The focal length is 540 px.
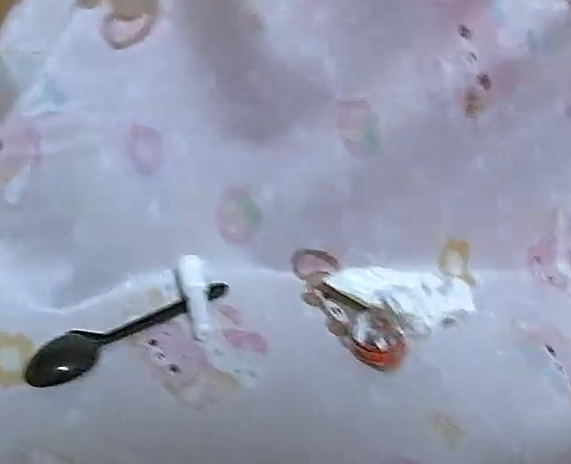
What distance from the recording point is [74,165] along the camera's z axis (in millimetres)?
257

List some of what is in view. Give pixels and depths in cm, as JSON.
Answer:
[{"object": "black plastic spoon", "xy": [97, 343], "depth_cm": 24.4}, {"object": "crumpled white tissue", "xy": [406, 298], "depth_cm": 28.3}, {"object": "pink cartoon-print cloth", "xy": [316, 128], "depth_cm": 29.5}, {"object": "small white scrap", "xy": [198, 295], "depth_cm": 27.2}]

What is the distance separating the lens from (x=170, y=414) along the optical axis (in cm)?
21.1

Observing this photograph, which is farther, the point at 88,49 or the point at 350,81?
the point at 350,81

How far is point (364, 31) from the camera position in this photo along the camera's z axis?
0.280m

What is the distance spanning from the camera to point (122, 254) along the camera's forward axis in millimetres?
277

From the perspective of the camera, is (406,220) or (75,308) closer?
(75,308)

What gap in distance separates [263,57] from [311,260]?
0.386 ft

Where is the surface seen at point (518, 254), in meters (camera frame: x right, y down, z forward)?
(0.159, 0.008, 0.348)

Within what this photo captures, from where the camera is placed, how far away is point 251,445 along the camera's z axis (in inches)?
7.94

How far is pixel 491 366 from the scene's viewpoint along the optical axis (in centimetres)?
26.2

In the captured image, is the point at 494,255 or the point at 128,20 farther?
the point at 494,255

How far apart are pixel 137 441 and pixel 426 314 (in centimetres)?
16.2

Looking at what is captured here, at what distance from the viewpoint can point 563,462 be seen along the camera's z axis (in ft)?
0.674

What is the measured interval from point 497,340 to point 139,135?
0.724ft

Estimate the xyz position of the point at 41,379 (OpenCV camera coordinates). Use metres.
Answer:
(-0.109, 0.063, 0.219)

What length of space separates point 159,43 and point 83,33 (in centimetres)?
4.1

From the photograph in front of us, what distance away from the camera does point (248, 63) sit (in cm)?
27.9
